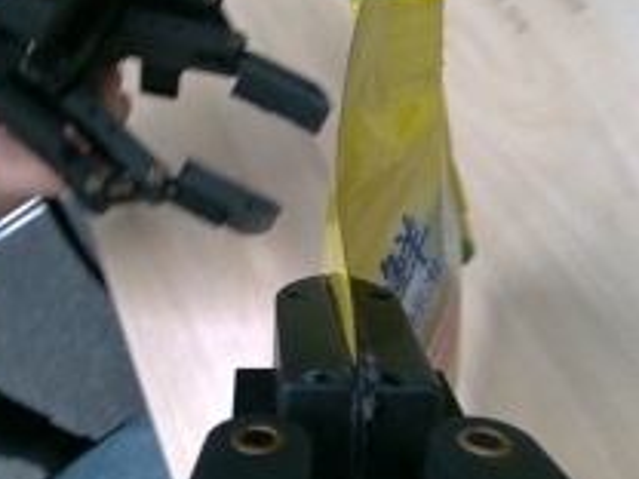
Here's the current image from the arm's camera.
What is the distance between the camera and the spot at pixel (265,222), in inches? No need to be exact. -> about 10in
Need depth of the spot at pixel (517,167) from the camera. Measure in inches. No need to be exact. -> about 13in
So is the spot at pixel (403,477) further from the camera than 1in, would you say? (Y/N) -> Y
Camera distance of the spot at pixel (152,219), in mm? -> about 388mm
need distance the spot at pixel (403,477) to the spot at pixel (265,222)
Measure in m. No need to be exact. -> about 0.18m
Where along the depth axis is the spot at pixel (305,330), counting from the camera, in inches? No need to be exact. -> about 4in
